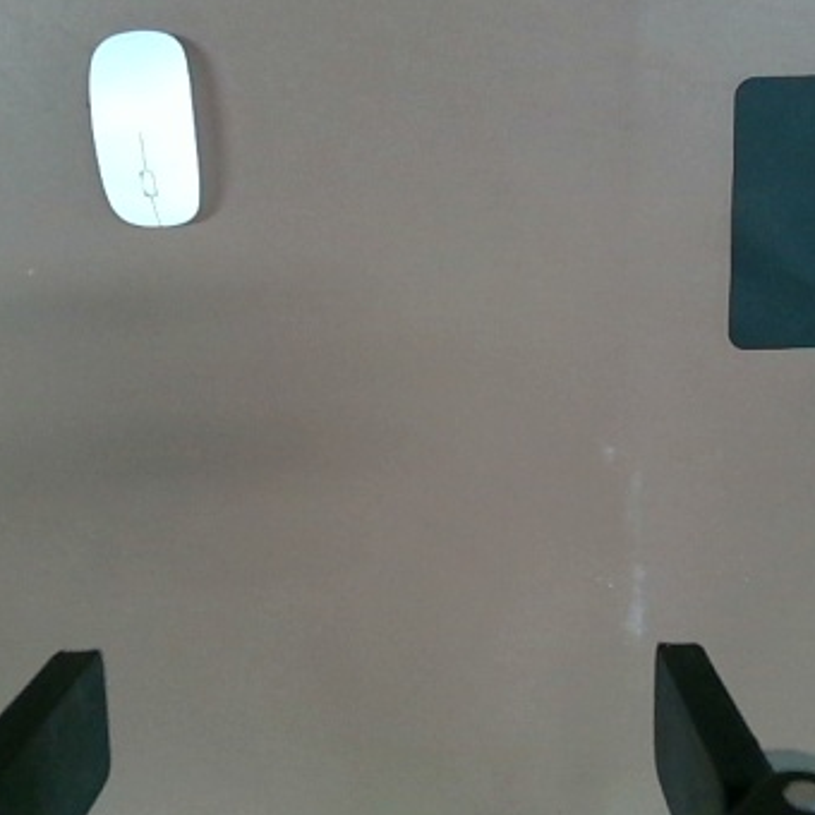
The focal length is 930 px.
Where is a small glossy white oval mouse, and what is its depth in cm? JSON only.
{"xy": [140, 75], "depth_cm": 53.5}
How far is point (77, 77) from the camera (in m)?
0.55
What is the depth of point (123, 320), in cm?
57.8
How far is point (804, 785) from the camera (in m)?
0.10
